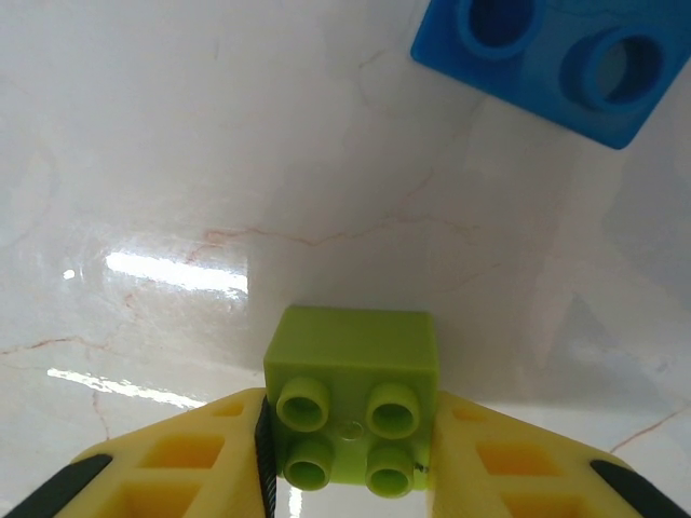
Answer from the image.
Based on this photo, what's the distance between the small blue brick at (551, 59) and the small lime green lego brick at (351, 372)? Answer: 0.06 meters
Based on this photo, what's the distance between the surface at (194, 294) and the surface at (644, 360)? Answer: 0.10 meters
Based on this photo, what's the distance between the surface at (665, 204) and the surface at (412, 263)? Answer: 0.05 meters
